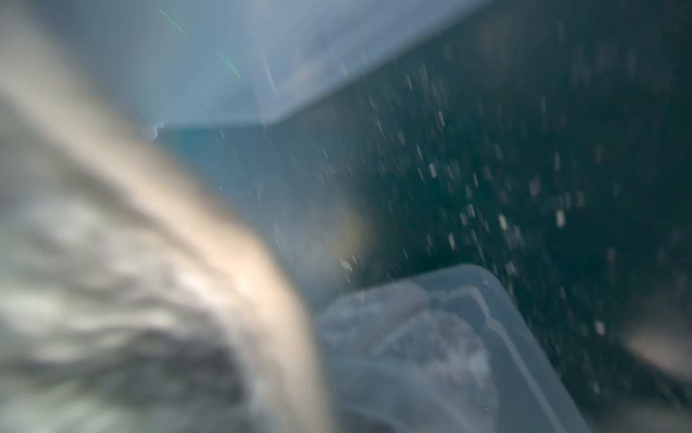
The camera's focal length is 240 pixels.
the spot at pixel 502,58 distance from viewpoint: 7 centimeters
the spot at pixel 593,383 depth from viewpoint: 7 centimeters
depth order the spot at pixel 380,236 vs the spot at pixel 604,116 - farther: The spot at pixel 380,236
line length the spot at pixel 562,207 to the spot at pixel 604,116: 2 centimeters
